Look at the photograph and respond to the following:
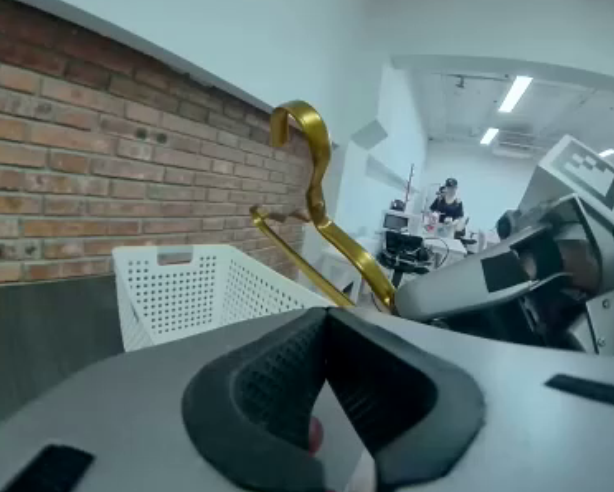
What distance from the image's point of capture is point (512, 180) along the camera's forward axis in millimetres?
4698

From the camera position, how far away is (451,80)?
2799mm

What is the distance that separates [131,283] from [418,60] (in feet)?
6.42

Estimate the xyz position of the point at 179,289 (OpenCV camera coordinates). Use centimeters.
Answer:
(-27.6, 10.3, 52.7)

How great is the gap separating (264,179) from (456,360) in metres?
1.23

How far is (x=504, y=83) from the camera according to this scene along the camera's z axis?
96.73 inches

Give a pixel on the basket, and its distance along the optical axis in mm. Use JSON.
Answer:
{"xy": [192, 284], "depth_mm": 549}

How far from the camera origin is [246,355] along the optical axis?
79mm

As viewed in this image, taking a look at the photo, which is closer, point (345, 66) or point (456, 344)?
point (456, 344)

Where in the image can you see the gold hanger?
[322,212]

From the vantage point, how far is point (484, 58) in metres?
1.07

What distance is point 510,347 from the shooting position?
2.81 inches

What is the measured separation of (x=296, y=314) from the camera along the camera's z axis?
10.9cm

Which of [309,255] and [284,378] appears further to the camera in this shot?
[309,255]

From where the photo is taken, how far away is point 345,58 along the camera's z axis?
50.05 inches

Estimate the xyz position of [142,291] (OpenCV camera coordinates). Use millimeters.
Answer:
(-325, 102, 465)

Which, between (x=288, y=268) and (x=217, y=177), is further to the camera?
(x=288, y=268)

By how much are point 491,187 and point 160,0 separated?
6.65m

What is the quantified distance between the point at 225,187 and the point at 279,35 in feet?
2.24
